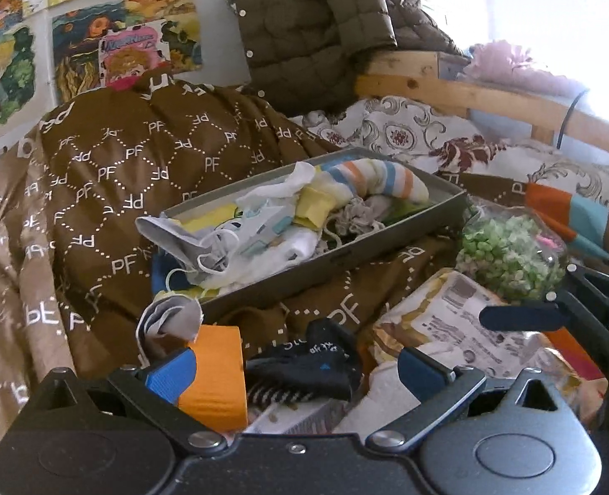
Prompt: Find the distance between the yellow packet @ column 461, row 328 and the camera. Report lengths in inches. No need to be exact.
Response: Roughly 8in.

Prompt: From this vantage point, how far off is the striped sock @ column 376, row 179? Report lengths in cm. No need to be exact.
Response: Roughly 36cm.

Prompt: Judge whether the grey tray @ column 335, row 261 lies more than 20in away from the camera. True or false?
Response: False.

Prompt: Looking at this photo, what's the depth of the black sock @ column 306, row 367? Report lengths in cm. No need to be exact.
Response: Roughly 18cm.

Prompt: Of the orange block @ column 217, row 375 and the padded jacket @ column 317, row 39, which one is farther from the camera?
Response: The padded jacket.

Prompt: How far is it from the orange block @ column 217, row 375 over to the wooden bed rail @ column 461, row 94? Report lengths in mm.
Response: Roughly 663mm.

